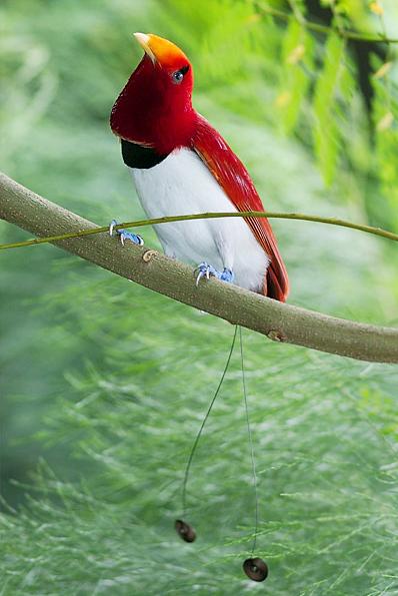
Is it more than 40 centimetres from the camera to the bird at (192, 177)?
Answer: Yes
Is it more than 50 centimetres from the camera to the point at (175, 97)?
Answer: Yes
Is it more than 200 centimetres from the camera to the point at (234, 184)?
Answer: No
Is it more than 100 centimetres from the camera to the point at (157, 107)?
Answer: No
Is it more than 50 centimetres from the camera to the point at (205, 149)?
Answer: Yes
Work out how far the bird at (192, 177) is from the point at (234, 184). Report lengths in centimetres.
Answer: 2.1
